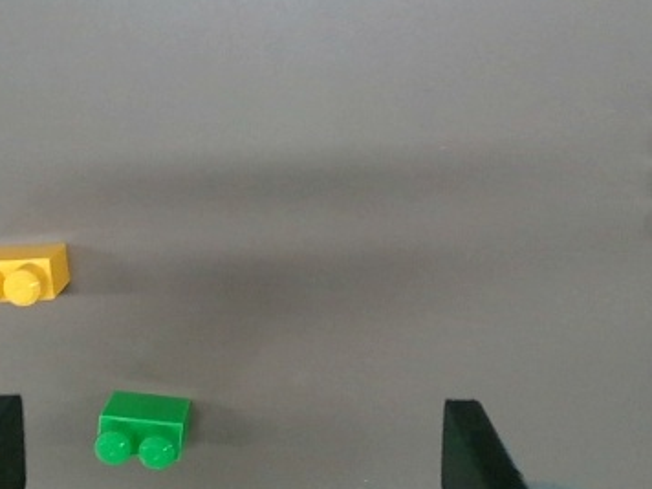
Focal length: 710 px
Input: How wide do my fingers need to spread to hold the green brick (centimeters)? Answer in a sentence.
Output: A grasp on the green brick requires a jaw opening of about 6.3 cm.
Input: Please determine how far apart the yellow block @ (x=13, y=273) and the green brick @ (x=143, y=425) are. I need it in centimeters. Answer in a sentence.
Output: The distance from the yellow block @ (x=13, y=273) to the green brick @ (x=143, y=425) is 14.8 cm.
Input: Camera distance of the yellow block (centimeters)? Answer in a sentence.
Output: From the lens, the yellow block is about 49.2 cm away.
